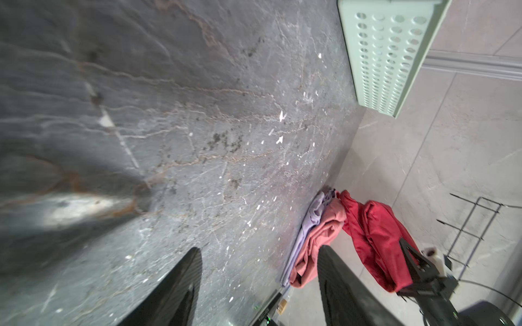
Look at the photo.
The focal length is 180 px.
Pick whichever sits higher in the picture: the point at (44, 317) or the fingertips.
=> the fingertips
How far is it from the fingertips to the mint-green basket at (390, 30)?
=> 215 millimetres
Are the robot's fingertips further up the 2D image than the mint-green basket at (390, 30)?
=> no
